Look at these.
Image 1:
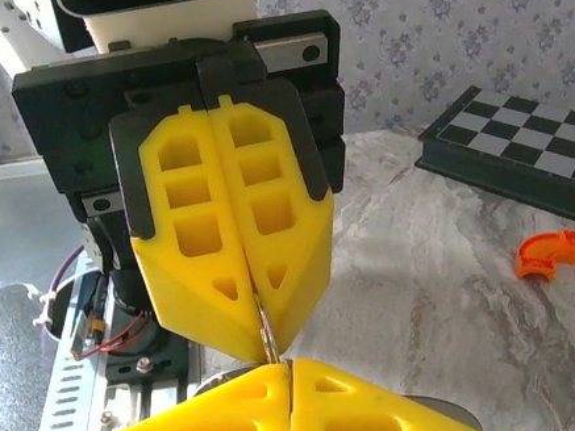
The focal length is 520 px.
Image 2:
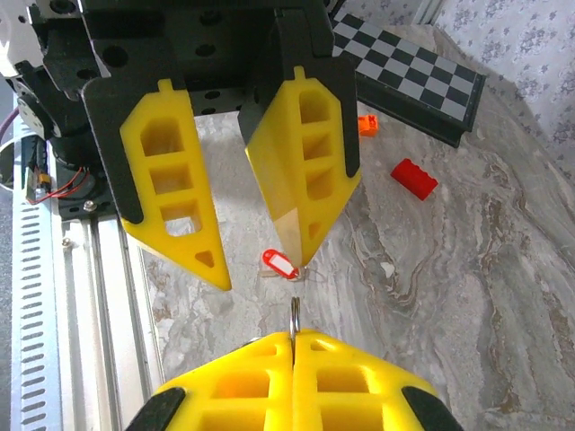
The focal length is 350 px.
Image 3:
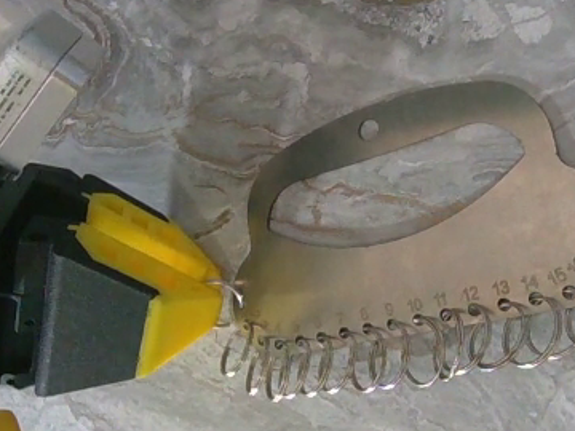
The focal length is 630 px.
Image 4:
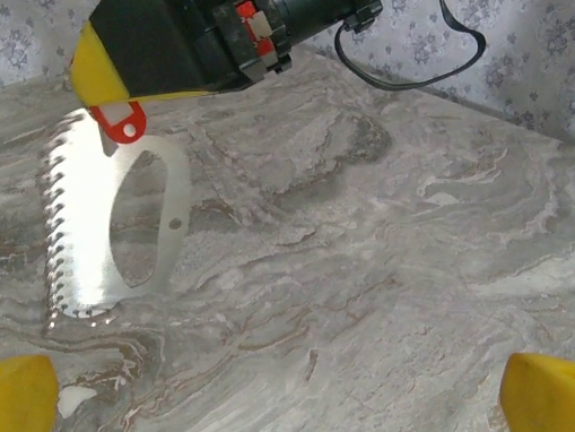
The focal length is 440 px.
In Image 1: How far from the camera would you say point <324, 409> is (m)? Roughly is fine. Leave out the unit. 0.07
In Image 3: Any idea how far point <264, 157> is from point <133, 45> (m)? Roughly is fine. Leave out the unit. 0.10
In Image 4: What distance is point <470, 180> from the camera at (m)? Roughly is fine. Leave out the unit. 0.48
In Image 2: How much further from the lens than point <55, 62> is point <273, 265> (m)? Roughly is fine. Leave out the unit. 0.32
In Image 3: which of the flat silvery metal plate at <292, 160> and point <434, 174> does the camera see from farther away flat silvery metal plate at <292, 160>
